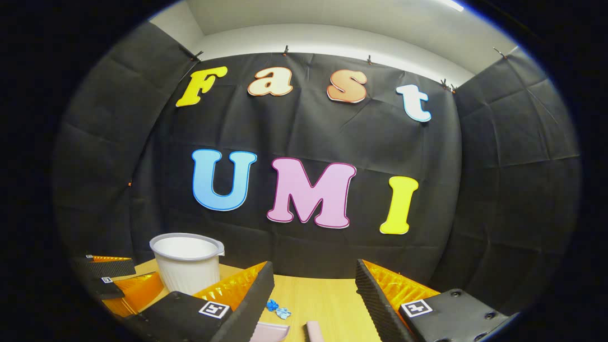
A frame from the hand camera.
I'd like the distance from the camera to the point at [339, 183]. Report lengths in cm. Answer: 76.1
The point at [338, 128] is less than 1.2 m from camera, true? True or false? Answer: True.
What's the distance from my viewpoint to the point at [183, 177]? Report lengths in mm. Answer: 767
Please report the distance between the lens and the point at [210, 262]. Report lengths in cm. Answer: 37.0
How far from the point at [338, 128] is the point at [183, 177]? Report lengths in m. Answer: 0.813
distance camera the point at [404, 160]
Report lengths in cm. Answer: 78.9
